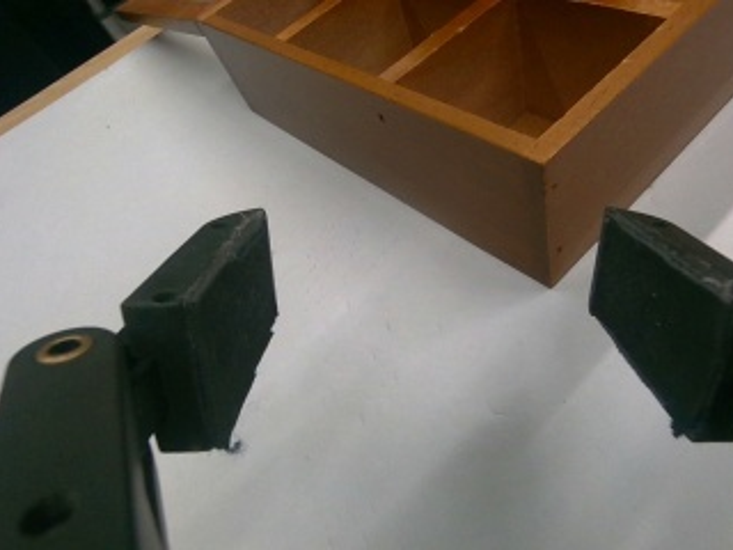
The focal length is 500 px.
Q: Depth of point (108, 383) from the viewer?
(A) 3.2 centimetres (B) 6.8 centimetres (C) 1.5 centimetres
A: B
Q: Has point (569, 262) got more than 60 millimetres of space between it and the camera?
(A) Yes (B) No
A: A
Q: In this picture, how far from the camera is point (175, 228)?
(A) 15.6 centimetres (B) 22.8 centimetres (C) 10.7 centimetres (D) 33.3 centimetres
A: B
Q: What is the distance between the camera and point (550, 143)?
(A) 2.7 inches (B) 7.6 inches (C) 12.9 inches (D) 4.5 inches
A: D
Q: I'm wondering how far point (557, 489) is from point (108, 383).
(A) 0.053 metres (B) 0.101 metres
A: B
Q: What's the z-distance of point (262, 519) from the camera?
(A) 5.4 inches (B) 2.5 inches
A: A
